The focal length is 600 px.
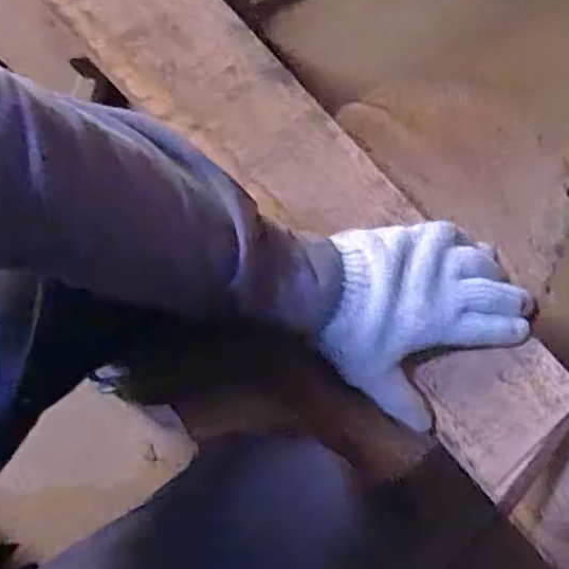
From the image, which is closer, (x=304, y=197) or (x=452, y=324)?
(x=452, y=324)

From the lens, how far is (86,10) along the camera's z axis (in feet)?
1.654

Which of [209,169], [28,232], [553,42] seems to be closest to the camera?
[28,232]

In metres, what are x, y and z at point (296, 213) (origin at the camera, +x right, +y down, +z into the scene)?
(0.012, -0.057, 0.479)

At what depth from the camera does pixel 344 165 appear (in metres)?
0.482

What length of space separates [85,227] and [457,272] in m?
0.257

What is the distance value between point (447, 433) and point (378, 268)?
139 millimetres

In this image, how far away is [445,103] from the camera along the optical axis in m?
1.098

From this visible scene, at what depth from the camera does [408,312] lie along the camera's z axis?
41.9 cm

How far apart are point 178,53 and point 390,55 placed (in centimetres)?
67.2

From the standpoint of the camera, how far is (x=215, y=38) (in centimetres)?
50.0

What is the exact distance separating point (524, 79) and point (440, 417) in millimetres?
844

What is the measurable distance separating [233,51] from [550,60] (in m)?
0.786

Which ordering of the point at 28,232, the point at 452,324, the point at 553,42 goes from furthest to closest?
the point at 553,42 > the point at 452,324 > the point at 28,232

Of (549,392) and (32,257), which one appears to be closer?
(32,257)

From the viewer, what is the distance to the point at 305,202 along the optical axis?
480 millimetres

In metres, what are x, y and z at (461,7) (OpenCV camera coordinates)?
(0.314, -0.487, 1.009)

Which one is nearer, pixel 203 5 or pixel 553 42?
pixel 203 5

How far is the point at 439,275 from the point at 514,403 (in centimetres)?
11.7

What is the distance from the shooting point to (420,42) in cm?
105.2

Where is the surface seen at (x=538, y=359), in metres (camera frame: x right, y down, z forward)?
(0.201, 0.059, 0.453)

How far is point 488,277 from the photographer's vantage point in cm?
44.2

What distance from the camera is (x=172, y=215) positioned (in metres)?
0.346
